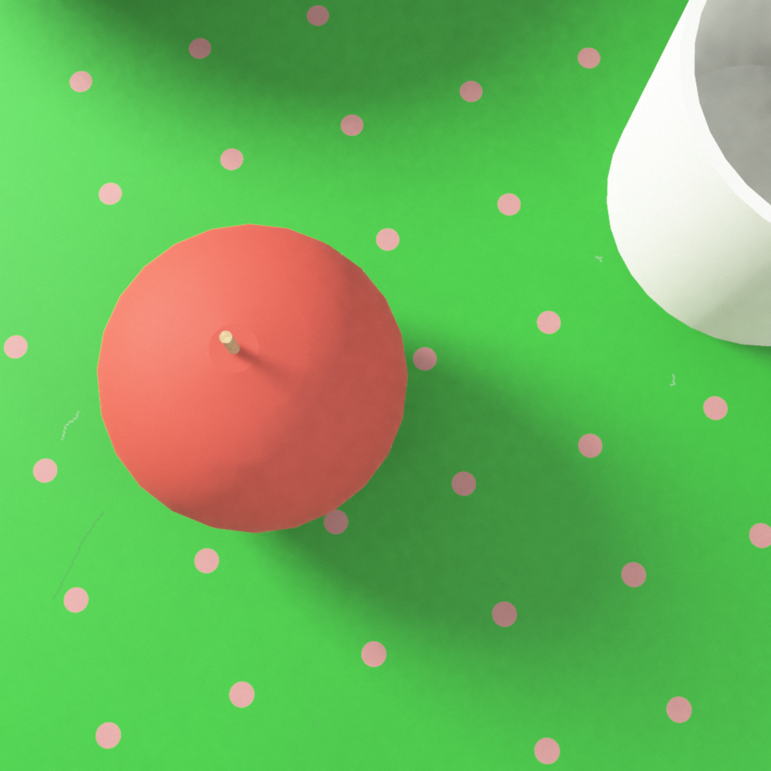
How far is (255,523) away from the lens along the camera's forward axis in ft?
0.76

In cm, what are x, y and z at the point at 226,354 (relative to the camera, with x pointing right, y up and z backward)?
(-3.3, 0.6, -21.5)

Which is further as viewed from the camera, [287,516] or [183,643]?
[183,643]

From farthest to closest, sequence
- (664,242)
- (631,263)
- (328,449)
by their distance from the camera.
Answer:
(631,263) > (664,242) > (328,449)

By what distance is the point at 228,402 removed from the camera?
0.21 metres

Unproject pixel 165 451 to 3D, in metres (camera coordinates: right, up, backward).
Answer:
(-0.046, -0.014, -0.220)

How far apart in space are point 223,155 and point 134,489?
0.313 ft

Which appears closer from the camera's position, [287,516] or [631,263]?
[287,516]

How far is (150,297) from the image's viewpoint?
0.733 feet

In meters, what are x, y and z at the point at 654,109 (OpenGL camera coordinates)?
(0.061, 0.062, -0.237)

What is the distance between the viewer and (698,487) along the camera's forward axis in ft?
0.90

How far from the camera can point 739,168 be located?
0.939 feet

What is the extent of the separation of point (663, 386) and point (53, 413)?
0.534 ft

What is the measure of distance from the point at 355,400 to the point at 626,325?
0.312 feet

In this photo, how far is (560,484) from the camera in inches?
10.83

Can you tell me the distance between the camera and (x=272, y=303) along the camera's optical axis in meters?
0.22

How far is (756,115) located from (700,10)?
3.17 inches

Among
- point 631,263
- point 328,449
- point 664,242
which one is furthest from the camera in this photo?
point 631,263

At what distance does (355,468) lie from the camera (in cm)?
23.0

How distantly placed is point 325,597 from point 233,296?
0.09 m

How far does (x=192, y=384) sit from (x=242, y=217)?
88mm

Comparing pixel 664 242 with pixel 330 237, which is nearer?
pixel 664 242

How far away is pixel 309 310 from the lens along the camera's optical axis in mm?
220
